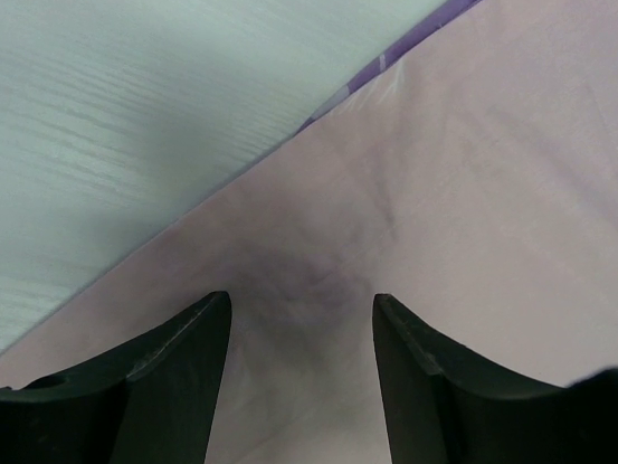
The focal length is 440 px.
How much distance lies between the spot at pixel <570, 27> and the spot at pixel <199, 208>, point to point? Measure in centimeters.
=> around 15.6 cm
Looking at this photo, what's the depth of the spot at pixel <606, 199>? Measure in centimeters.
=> around 18.6 cm
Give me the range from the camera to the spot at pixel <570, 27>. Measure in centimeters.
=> around 16.8 cm
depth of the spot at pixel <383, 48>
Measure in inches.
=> around 5.9 in
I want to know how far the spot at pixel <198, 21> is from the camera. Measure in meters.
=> around 0.135 m
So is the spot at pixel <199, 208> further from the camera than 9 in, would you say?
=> no
